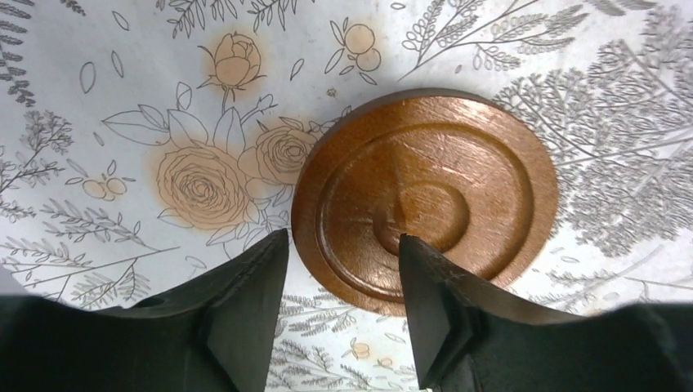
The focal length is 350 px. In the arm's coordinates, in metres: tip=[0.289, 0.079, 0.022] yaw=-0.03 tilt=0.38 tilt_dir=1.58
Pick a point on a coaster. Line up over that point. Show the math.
Coaster: pixel (429, 167)
Spot straight below the gripper: (343, 237)
Gap right in the image ≈ 0.034 m
Gap up in the image ≈ 0.033 m
Image right, in the arm's axes = (cos(yaw), sin(yaw)) = (cos(-0.03), sin(-0.03)) = (1.000, -0.030)
Image up, in the arm's axes = (-sin(yaw), cos(yaw)) = (0.030, 1.000)
Move = gap right × image right + gap up × image up = 0.034 × (1.000, -0.030) + 0.033 × (0.030, 1.000) = (0.035, 0.032) m
Target = tip + move = (0.289, 0.079) + (0.035, 0.032) = (0.324, 0.111) m
Distance to move = √(0.035² + 0.032²) = 0.047 m
Lined up to begin with (within 0.02 m)? 0.047 ≥ 0.02, so no
